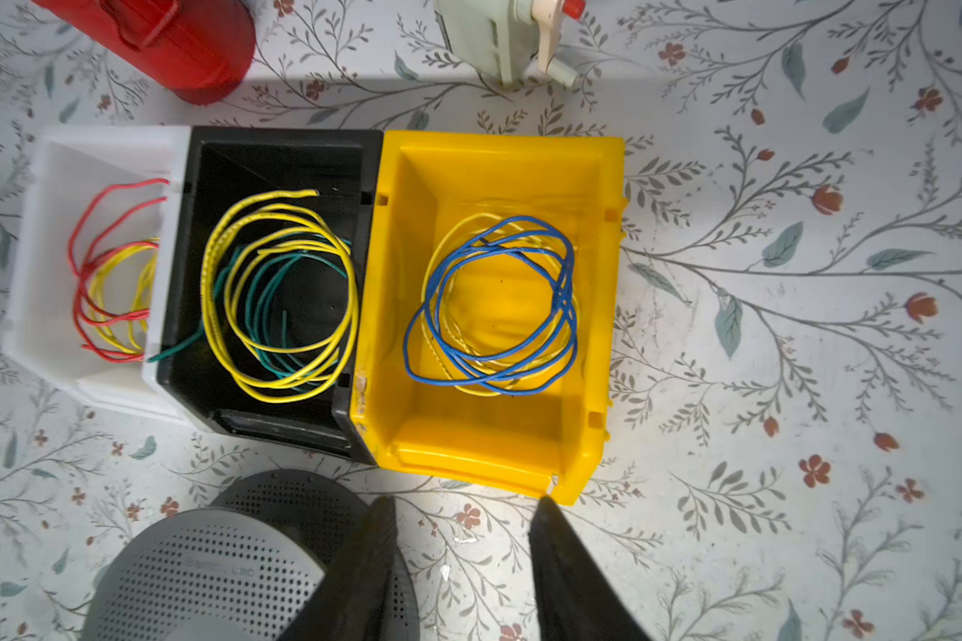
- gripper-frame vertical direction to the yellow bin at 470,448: Down.
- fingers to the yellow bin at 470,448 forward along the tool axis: 0.095 meters.
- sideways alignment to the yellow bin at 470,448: 0.005 meters to the right.
